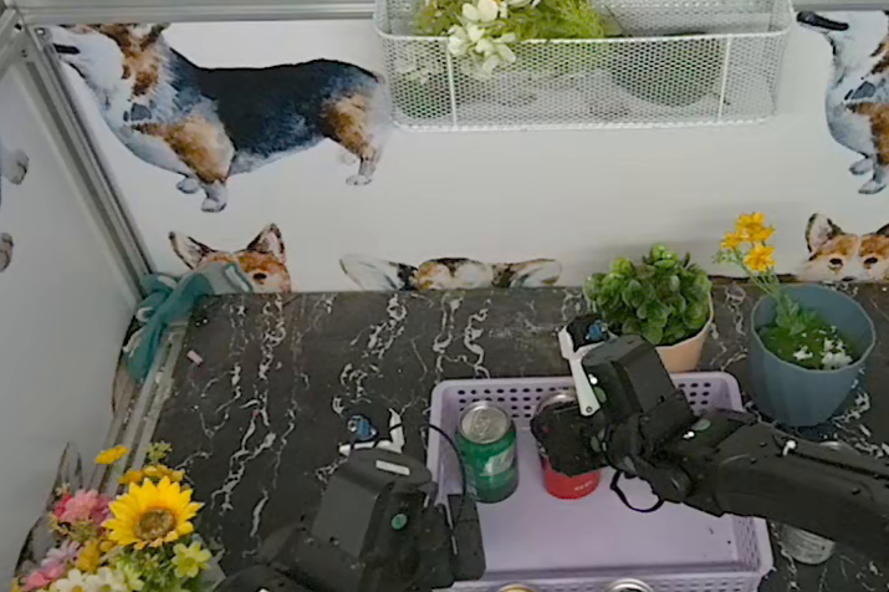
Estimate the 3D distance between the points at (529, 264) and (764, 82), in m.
0.406
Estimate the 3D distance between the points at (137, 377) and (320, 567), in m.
0.736
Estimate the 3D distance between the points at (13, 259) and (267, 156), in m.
0.303
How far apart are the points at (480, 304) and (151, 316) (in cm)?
42.6
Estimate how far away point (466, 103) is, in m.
0.905
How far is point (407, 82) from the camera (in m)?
0.891
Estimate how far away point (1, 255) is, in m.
0.932
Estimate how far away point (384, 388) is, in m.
1.145
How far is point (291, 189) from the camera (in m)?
1.142
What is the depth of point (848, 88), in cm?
106.3
